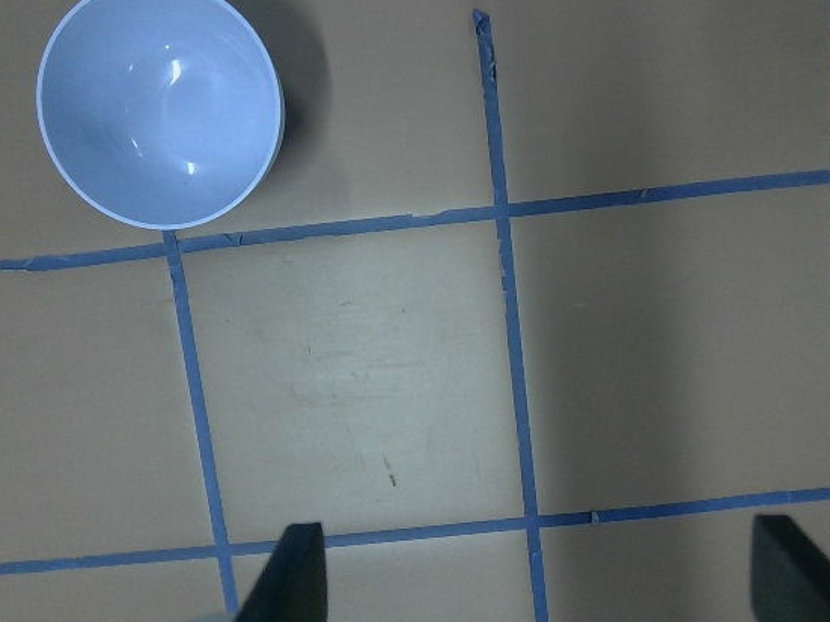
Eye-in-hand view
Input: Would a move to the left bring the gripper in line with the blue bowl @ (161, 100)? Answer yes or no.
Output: Yes.
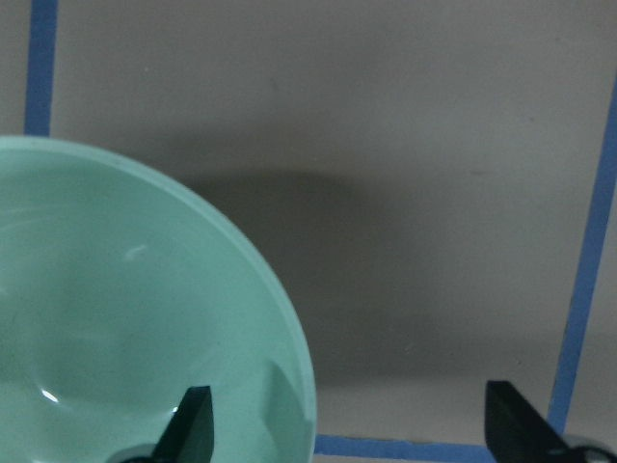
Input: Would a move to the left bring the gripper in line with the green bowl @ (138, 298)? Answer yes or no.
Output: Yes.
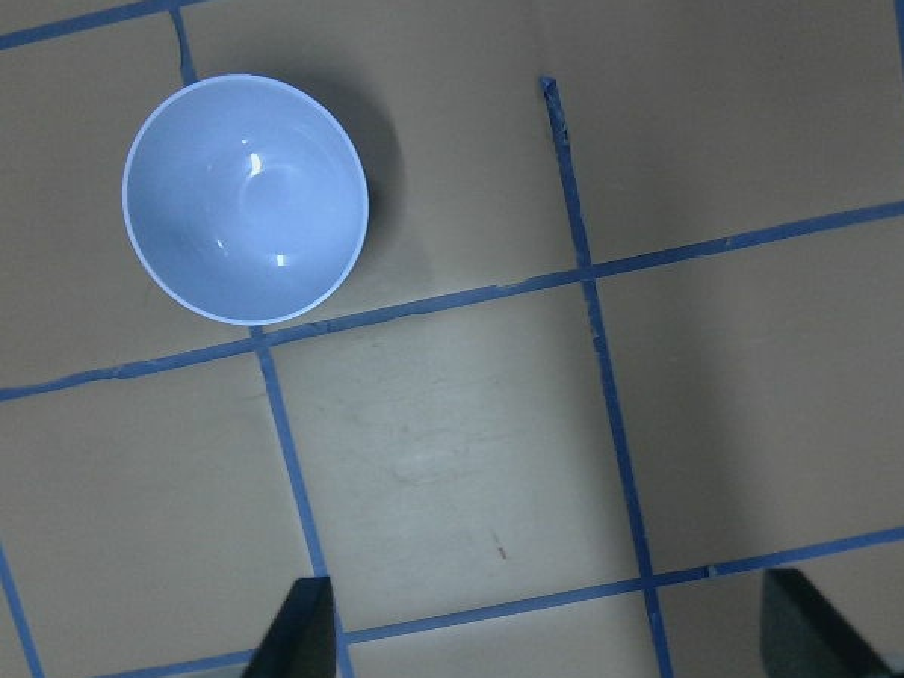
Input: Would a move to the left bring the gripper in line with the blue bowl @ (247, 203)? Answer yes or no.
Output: Yes.
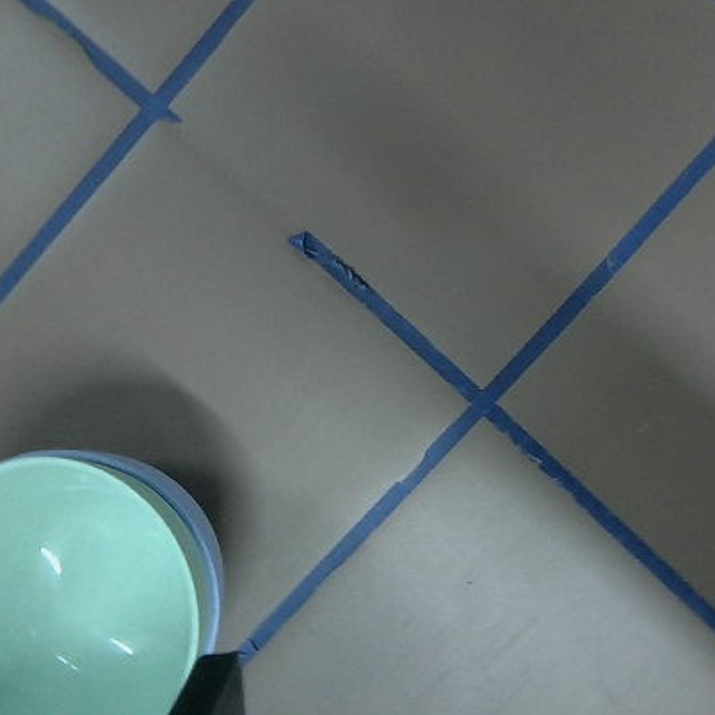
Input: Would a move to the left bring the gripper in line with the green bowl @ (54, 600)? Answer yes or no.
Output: Yes.
